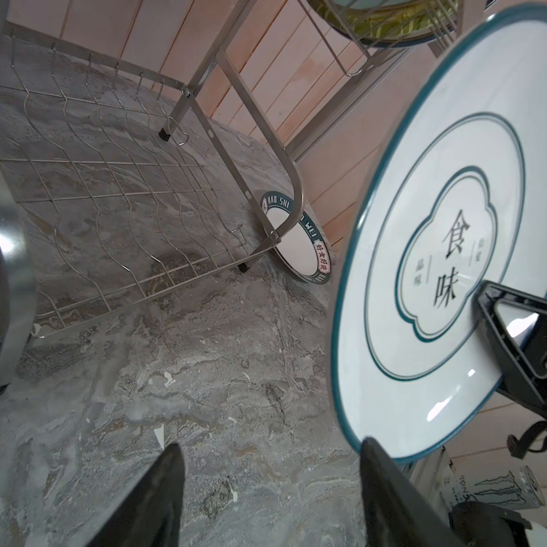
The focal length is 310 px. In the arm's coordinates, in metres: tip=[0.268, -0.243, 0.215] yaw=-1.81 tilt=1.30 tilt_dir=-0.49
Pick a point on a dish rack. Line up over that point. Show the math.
Dish rack: pixel (81, 198)
Going straight down, the gripper lands at: (65, 530)
Gap right in the image ~ -0.095 m (measured parallel to the ground, though from here the point appears right of the landing spot)
Gap up in the image ~ 0.261 m
Image right, in the arm's axes = (cos(yaw), sin(yaw)) = (cos(-1.81), sin(-1.81)) = (-0.237, -0.972)
Image up, in the arm's axes = (-sin(yaw), cos(yaw)) = (0.972, -0.237)
Move = gap right * image right + gap up * image up = -0.095 * (-0.237, -0.972) + 0.261 * (0.972, -0.237) = (0.276, 0.030) m
New position = tip + move = (0.268, -0.243) + (0.276, 0.030) = (0.544, -0.213) m
Distance to move = sqrt(0.276**2 + 0.030**2) = 0.278 m
Lined up before moving (within 0.02 m)? 0.278 >= 0.02, so no
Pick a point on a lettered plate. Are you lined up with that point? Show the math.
Lettered plate: pixel (473, 194)
Going straight down, the gripper lands at: (65, 530)
Gap right in the image ~ 0.066 m
Gap up in the image ~ 0.108 m
Image right, in the arm's axes = (cos(yaw), sin(yaw)) = (cos(-1.81), sin(-1.81)) = (-0.237, -0.972)
Image up, in the arm's axes = (-sin(yaw), cos(yaw)) = (0.972, -0.237)
Move = gap right * image right + gap up * image up = 0.066 * (-0.237, -0.972) + 0.108 * (0.972, -0.237) = (0.089, -0.090) m
New position = tip + move = (0.268, -0.243) + (0.089, -0.090) = (0.357, -0.333) m
Distance to move = sqrt(0.089**2 + (-0.090)**2) = 0.127 m
Lined up (within 0.02 m)? 0.127 >= 0.02, so no
